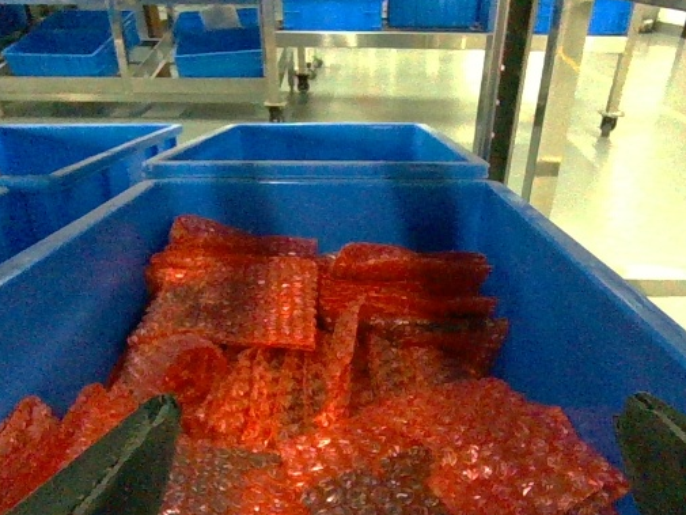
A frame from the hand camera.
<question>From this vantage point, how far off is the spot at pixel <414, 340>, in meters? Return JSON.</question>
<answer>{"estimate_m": 0.427}</answer>
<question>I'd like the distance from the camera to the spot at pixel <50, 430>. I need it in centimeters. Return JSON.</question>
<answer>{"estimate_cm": 27.2}</answer>
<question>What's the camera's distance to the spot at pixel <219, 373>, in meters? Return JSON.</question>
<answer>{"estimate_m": 0.347}</answer>
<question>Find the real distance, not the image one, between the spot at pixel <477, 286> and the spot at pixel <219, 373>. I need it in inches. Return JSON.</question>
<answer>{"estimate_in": 9.5}</answer>
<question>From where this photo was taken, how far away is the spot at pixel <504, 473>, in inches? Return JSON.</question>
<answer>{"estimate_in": 9.5}</answer>
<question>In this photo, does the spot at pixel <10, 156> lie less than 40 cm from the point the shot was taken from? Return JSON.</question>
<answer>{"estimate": false}</answer>
